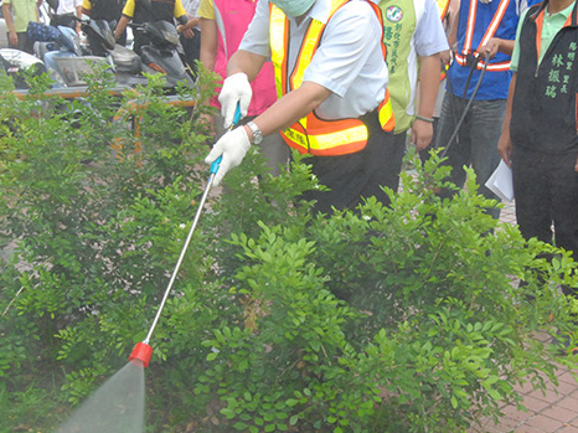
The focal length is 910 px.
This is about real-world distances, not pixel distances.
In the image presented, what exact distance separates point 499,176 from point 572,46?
0.80m

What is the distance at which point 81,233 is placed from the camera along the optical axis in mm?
3755

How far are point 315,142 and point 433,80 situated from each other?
44.2 inches

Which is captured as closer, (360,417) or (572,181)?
(360,417)

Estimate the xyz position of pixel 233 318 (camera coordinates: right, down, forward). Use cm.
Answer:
(-20, 36, 324)

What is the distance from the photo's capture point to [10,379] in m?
3.75

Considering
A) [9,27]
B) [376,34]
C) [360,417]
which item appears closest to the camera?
[360,417]

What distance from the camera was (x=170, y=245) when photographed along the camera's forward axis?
3.36 m

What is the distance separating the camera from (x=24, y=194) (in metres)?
3.85

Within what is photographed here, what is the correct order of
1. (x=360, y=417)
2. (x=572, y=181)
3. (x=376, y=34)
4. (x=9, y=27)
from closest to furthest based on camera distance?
(x=360, y=417) < (x=376, y=34) < (x=572, y=181) < (x=9, y=27)

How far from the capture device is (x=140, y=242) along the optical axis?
11.5 feet

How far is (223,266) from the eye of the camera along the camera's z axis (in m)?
3.39

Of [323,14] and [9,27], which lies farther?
[9,27]

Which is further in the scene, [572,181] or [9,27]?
[9,27]

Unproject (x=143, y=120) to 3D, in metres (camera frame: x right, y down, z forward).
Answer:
(-0.63, -0.41, 3.94)

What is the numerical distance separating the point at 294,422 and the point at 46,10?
1491 cm

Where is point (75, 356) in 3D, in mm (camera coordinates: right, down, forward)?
(-833, 546, 3559)

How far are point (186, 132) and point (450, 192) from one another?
1.16 meters

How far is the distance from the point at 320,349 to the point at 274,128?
0.88 meters

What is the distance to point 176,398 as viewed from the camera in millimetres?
3504

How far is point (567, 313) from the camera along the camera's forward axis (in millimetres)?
3109

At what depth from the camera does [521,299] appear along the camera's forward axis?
3.15 metres

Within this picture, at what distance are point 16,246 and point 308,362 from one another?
1487 millimetres
